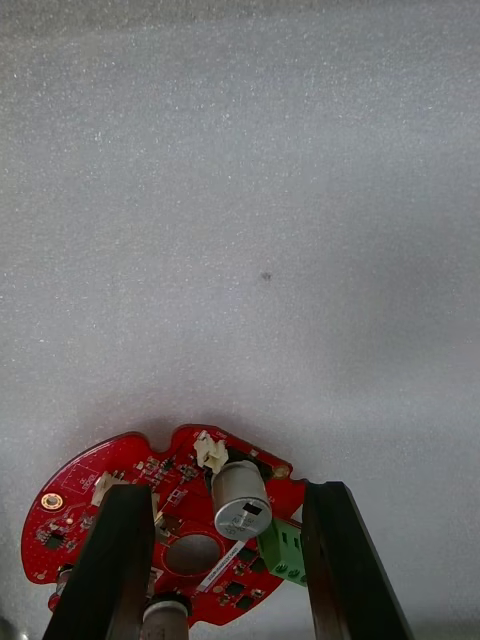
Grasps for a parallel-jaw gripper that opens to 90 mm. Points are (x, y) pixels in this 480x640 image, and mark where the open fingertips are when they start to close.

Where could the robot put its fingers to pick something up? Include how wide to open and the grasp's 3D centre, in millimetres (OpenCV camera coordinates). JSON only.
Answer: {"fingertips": [[170, 495], [293, 456]], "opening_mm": 38, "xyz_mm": [1, 49, 117]}

